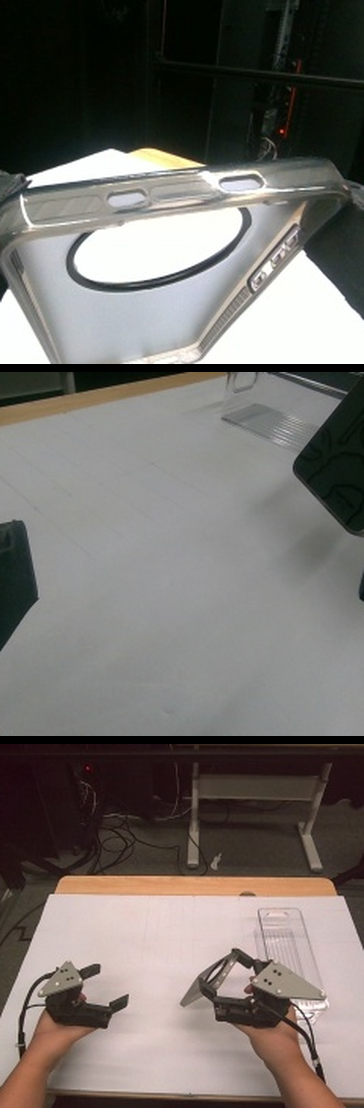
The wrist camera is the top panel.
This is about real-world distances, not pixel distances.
**Tell me how far it is between point (326, 24) and point (317, 102). Tell me briefly.**
Approximately 0.359 metres.

**Is it the case that point (80, 169) is closer to the camera than point (166, 158)? Reply YES or NO.**
YES.

**Now determine: point (320, 89) or point (326, 24), which is farther from the camera? Tell me briefly.**
Point (326, 24) is farther.

**distance from camera to point (220, 294)? Tell me briefly.**
0.128 metres.

**Is point (91, 18) at a shallower depth than point (317, 102)? Reply YES or NO.**
YES.

**Measure point (220, 294) to point (320, 89), straight line. Tell me briefly.**
Approximately 1.097 metres.

